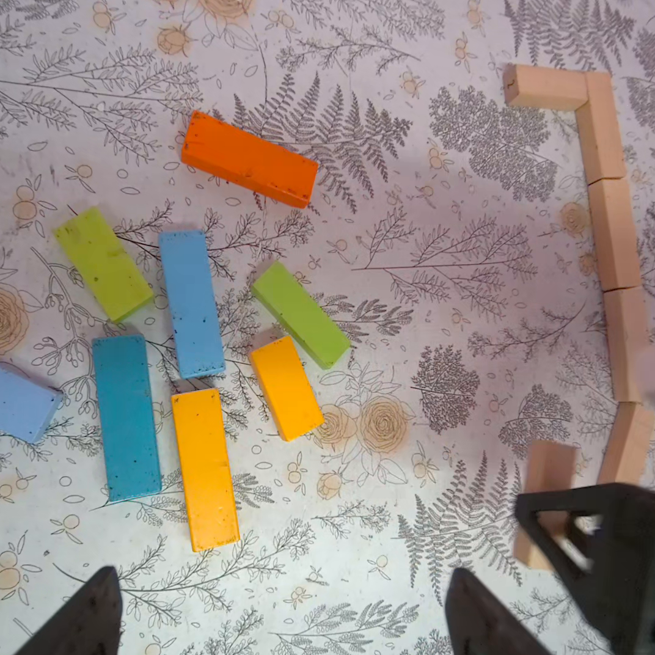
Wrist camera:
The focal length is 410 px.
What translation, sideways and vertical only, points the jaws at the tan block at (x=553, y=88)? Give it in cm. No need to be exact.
22 right, 12 up
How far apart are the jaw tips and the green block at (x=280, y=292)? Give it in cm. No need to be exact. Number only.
20
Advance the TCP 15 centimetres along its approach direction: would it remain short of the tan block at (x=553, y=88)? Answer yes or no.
Yes.
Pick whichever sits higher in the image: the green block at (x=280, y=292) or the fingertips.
The green block at (x=280, y=292).
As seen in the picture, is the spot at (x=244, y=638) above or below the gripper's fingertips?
Below.
